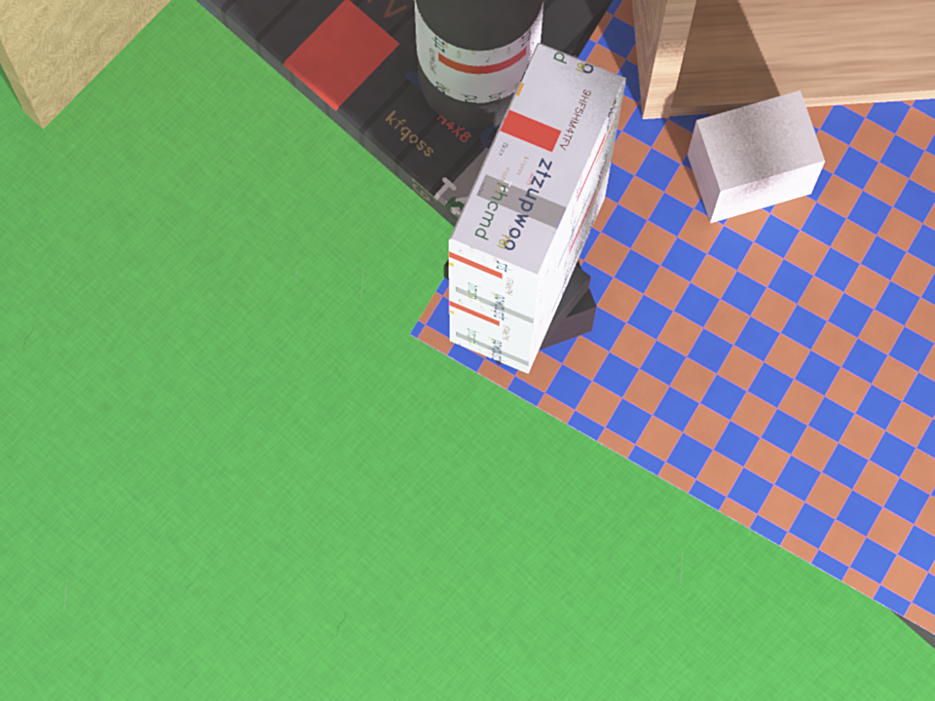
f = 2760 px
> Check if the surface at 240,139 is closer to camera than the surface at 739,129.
No.
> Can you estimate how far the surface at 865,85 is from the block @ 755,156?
0.09 metres.
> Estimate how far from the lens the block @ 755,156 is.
1.31 metres.
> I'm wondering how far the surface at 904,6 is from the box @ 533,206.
0.35 metres.
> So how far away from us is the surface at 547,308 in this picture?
1.22 metres.
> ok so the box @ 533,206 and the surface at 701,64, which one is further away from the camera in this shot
The surface at 701,64.
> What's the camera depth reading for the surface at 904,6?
1.38 metres.
